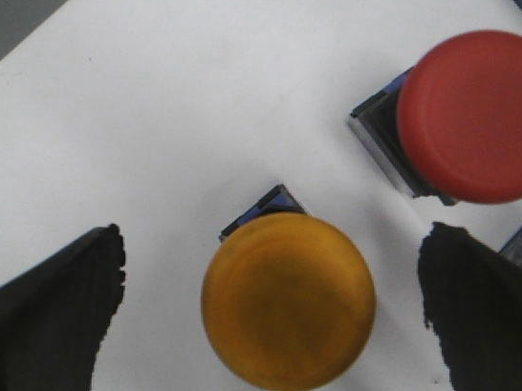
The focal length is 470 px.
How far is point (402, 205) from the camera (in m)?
0.176
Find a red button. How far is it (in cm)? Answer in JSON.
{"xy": [487, 120], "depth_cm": 10.2}
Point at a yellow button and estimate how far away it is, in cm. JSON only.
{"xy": [289, 293], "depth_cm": 10.1}
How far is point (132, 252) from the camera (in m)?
0.177
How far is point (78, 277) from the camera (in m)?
0.097
